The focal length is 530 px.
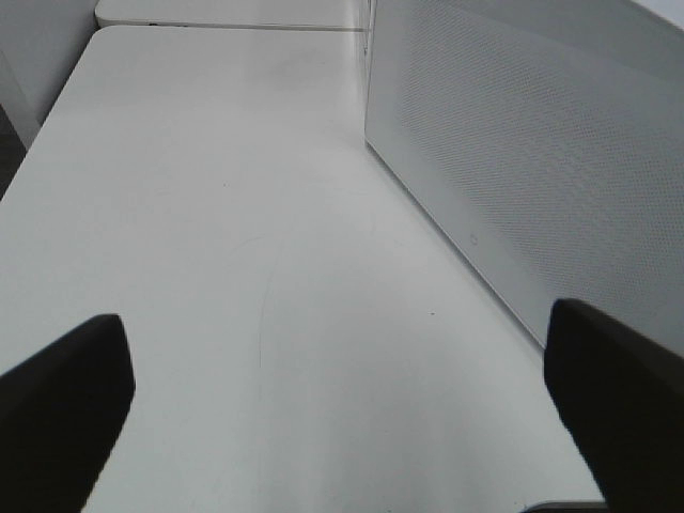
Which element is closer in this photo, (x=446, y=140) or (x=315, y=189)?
(x=446, y=140)

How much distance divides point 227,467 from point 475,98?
29.5 cm

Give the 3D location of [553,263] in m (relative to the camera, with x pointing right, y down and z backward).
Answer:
(0.143, 0.020, -0.355)

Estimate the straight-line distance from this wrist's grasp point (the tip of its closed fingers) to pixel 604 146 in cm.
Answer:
23.4

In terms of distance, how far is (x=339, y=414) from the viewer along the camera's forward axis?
0.362 metres

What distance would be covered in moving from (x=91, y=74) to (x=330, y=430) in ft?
1.644

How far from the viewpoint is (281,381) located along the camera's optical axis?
376 mm

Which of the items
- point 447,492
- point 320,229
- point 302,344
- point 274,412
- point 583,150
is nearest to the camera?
point 583,150

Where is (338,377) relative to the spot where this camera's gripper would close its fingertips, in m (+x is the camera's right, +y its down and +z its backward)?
(-0.001, 0.072, -0.259)

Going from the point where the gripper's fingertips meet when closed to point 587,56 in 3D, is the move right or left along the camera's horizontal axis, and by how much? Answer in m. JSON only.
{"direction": "right", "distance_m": 0.129}

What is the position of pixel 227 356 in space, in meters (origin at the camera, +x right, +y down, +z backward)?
(-0.083, 0.090, -0.388)

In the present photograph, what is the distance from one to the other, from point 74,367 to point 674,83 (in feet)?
0.867

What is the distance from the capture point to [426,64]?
402 millimetres

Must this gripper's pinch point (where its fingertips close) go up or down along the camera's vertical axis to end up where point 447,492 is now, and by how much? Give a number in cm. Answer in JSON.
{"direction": "down", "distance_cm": 13.0}

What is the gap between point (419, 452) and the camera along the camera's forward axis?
1.137 feet

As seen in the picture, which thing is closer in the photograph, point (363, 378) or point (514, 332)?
point (363, 378)

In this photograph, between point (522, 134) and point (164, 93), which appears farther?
point (164, 93)

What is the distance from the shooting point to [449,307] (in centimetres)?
42.0

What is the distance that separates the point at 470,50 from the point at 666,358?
0.301m

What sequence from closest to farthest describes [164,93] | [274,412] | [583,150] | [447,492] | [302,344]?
[583,150], [447,492], [274,412], [302,344], [164,93]

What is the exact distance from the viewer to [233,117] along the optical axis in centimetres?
57.5

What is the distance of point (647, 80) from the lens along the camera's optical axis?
254 mm

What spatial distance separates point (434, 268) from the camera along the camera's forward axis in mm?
445

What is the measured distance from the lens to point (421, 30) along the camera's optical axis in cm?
39.4

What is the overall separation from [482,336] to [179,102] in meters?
0.409

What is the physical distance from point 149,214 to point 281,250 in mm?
129

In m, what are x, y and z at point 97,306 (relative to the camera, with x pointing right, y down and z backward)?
(-0.189, 0.057, -0.414)
